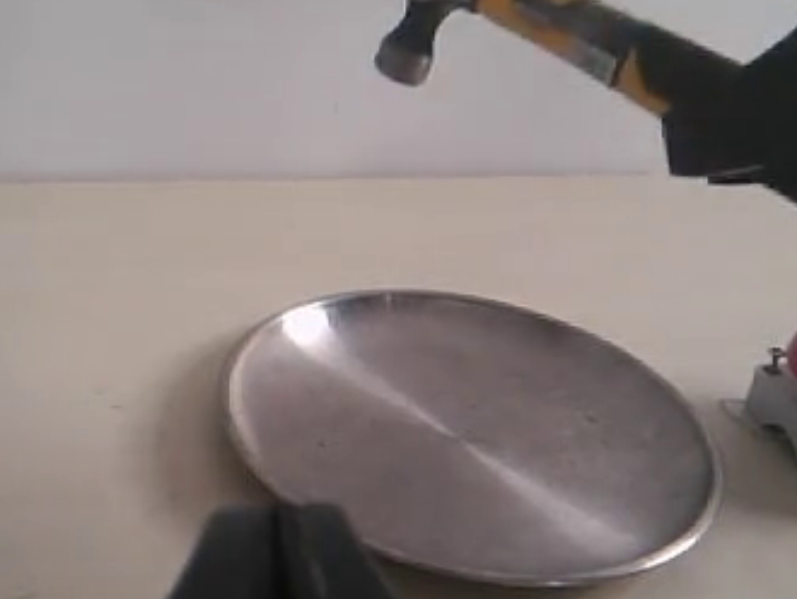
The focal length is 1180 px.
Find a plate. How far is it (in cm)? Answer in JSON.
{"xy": [496, 445], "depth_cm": 49.1}
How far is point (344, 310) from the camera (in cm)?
55.7
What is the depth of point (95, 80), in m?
0.678
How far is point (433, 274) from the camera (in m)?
0.633
